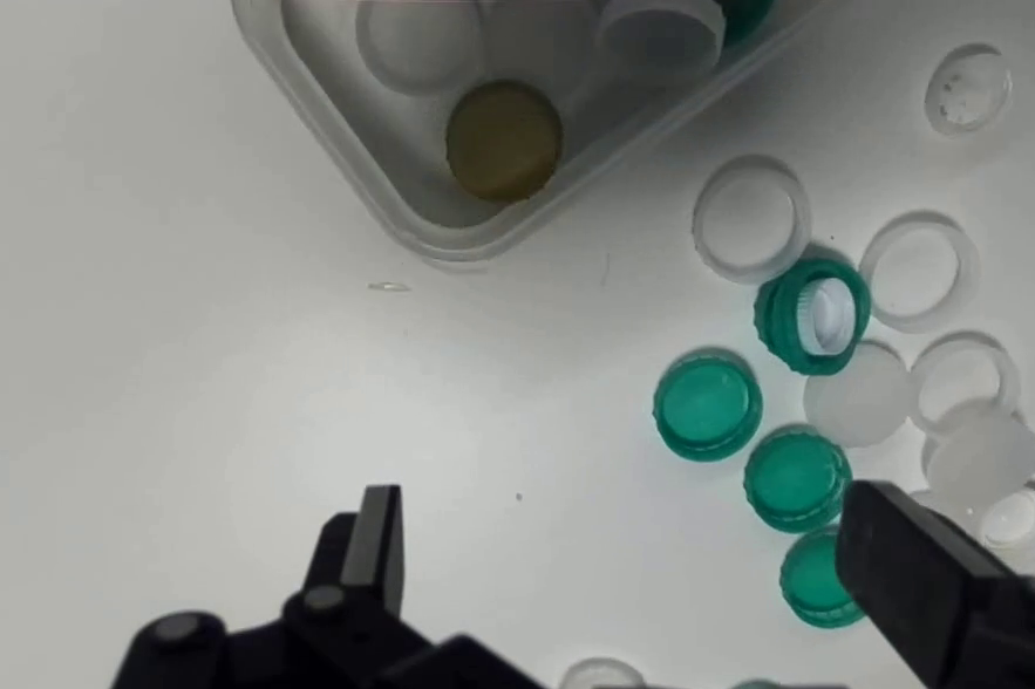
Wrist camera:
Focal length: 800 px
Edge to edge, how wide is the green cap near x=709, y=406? In reality, the green cap near x=709, y=406 is 1.6 in wide.
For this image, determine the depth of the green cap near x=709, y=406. From where the picture was taken, the green cap near x=709, y=406 is about 12.3 in away.
